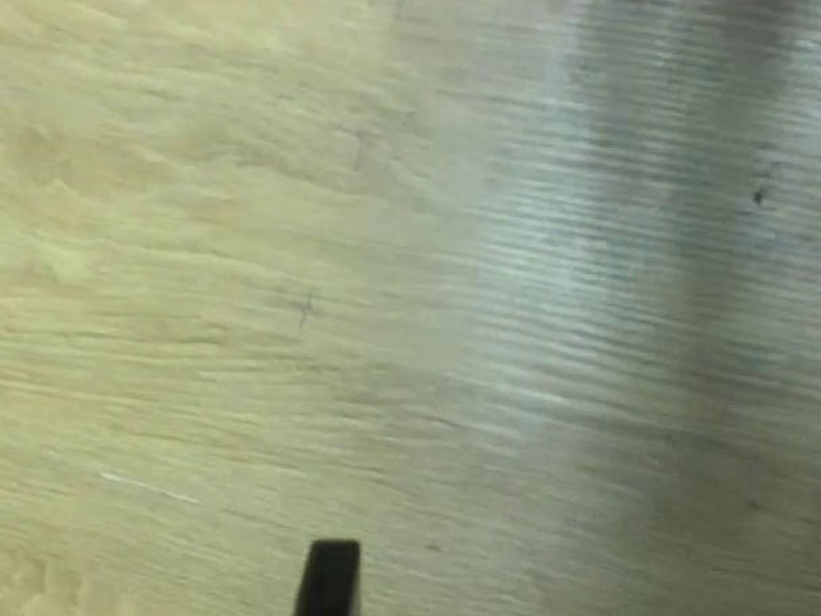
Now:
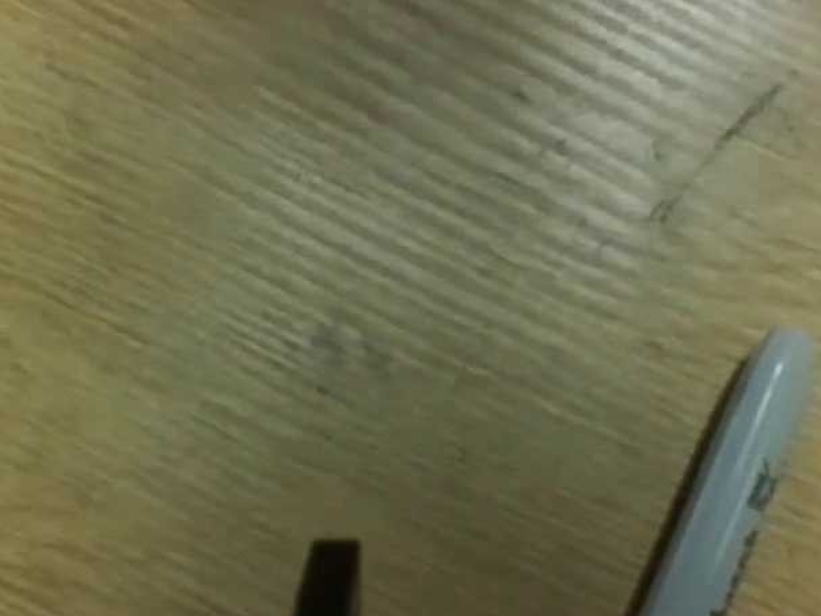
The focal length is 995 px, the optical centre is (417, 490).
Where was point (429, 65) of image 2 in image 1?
[761, 491]
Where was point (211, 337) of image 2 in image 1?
out of view
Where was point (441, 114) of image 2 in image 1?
[777, 523]
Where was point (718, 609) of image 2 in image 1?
out of view
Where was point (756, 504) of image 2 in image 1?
out of view
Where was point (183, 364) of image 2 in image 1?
out of view
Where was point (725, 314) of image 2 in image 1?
out of view
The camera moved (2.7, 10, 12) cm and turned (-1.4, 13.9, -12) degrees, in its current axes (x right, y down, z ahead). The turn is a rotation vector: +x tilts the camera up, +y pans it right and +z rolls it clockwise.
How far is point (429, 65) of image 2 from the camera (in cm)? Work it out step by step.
In image 1: (761, 491)
Lens distortion: small
Corrected for the turn = (761, 491) rotated by (1.4, -13.9, 12) degrees = (504, 511)
Shift in y = 511 - 65 = 446 px
Pixels from centre = 511 - 490 = 21 px
Depth = (focal length * move down - pixels from centre * move ahead) / shift = (995 * 10 - 21 * 12) / 446 = (9950 - 252) / 446 = 9698 / 446 = 21.7 cm
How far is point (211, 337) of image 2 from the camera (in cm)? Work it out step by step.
In image 1: out of view, so can't triangulate
Depth ~ 21.2 cm
